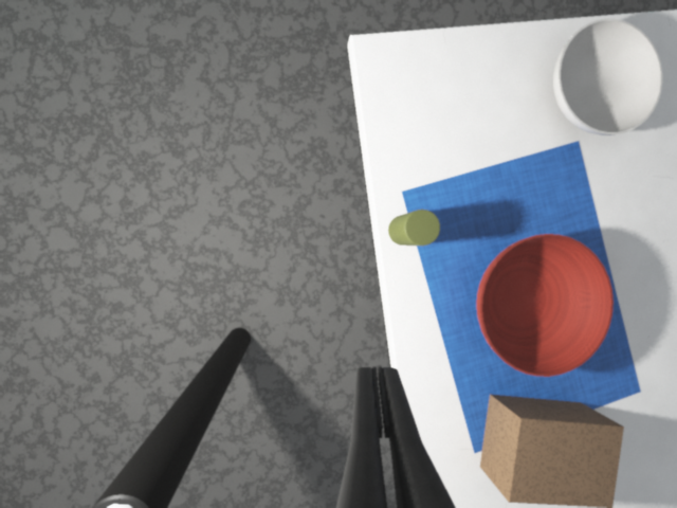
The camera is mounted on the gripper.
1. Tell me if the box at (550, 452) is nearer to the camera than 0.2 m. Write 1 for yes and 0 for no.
0
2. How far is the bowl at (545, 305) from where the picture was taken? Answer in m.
Approx. 0.540 m.
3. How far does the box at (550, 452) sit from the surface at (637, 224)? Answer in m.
Approx. 0.374 m.
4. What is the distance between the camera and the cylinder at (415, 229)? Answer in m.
Approx. 0.432 m.
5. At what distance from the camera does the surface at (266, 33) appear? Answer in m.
Approx. 1.387 m.
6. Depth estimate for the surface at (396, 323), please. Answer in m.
Approx. 0.519 m.
